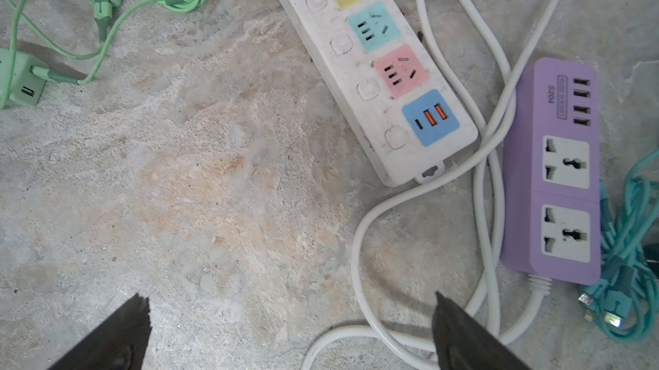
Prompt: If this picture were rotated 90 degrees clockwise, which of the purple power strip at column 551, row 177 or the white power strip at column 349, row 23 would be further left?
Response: the purple power strip

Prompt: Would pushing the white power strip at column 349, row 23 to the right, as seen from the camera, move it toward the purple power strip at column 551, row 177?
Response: yes

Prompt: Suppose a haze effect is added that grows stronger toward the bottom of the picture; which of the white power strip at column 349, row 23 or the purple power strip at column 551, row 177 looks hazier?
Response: the purple power strip

